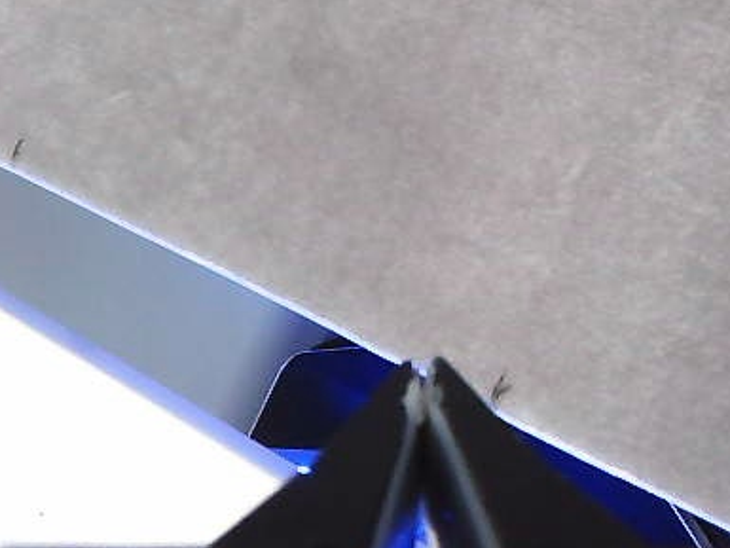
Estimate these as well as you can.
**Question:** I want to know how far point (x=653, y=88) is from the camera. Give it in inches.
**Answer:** 10.2 in

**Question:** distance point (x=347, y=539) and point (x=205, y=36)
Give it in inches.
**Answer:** 10.9 in

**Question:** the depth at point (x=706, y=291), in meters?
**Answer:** 0.248 m

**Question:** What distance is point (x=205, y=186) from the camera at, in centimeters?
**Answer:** 32.1 cm

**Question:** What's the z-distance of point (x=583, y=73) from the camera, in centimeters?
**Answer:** 26.9 cm

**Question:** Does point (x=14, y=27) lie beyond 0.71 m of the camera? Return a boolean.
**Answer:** false

